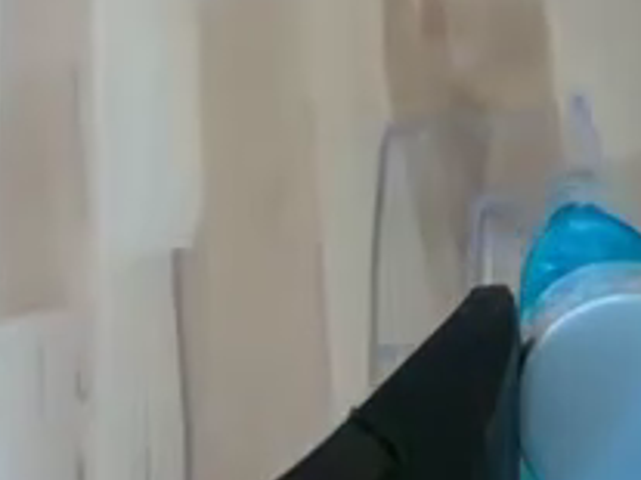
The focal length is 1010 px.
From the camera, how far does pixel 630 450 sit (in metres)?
0.094

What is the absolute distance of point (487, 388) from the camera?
0.268 feet

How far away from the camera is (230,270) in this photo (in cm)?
37.0

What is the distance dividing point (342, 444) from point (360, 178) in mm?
284

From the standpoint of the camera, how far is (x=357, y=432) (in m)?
0.076

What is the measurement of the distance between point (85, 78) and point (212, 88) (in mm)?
57

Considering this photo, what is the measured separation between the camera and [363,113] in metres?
0.360

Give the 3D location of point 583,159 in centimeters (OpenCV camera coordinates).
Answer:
(8.7, -2.6, 32.3)

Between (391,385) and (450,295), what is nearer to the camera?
(391,385)

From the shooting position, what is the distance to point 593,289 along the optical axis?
3.82 inches

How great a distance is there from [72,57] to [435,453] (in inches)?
14.65

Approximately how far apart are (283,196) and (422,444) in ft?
0.974

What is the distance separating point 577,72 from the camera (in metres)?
0.329

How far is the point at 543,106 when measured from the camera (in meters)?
0.332

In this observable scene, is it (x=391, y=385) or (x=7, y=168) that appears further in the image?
(x=7, y=168)

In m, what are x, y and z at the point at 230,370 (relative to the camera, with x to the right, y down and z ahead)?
(-0.028, 0.044, 0.362)
